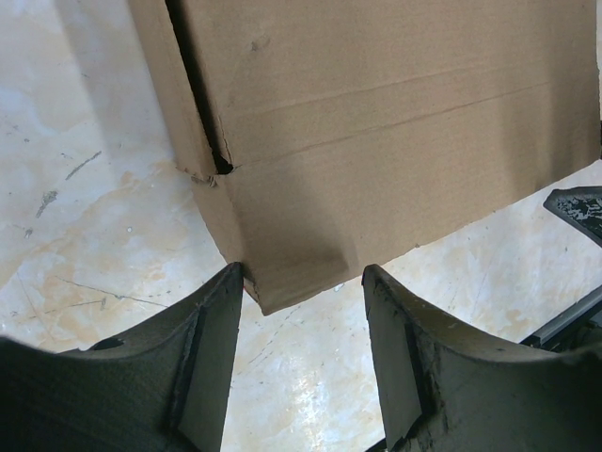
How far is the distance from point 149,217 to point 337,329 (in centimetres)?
15.2

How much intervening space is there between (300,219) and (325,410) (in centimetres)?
20.0

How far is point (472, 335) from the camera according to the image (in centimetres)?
8.0

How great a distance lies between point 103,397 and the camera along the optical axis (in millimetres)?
51

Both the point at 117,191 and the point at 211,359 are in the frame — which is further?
the point at 117,191

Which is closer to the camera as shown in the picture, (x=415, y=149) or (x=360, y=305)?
(x=415, y=149)

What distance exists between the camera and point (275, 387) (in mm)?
250

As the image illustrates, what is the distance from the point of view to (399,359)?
9.6 centimetres

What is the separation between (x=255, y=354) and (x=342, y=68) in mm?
179

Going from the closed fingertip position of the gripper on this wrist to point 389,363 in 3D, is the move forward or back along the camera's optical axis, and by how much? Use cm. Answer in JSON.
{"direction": "back", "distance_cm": 4.2}

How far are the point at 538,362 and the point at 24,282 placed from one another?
0.655 feet

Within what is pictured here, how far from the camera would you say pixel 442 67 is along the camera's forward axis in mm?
163

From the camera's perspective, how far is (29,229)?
16.3cm

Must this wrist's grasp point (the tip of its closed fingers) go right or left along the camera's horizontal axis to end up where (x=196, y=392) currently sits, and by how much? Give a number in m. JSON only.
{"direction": "left", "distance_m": 0.027}

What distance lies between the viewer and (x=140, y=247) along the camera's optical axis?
188 millimetres

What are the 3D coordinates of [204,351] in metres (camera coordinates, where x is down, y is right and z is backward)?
(0.032, -0.026, -0.093)

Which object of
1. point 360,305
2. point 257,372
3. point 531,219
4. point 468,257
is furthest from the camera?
point 531,219

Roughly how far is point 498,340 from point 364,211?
0.082m

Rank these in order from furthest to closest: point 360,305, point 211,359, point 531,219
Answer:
1. point 531,219
2. point 360,305
3. point 211,359

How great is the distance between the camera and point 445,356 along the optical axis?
66 millimetres

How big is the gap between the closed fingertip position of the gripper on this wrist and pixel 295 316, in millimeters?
105

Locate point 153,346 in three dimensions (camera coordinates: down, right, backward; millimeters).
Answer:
(24, -30, -72)

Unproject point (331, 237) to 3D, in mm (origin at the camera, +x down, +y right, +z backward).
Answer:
(4, 10, -147)

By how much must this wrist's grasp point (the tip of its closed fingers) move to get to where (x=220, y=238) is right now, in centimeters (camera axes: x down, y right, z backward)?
(-1.4, -4.0, -1.9)

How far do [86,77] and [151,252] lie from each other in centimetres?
8.7

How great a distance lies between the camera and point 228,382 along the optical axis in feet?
0.400

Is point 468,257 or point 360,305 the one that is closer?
point 360,305
